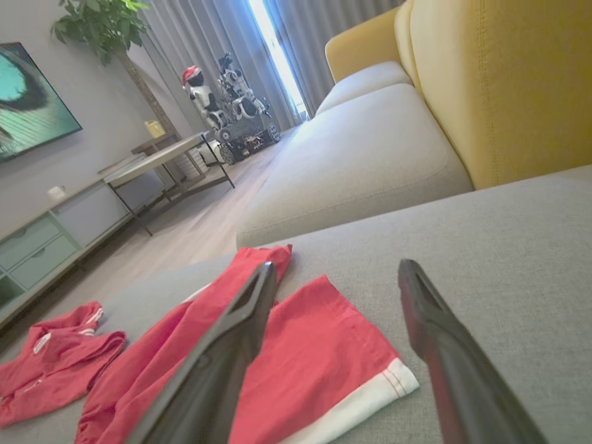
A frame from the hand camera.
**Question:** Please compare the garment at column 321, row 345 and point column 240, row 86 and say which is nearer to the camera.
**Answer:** the garment at column 321, row 345

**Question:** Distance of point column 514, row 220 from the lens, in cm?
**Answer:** about 30.7 cm

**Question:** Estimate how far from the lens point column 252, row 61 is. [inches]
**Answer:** about 143.4 in

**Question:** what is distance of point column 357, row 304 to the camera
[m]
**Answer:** about 0.300 m

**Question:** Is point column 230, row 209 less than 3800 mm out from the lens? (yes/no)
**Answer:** yes

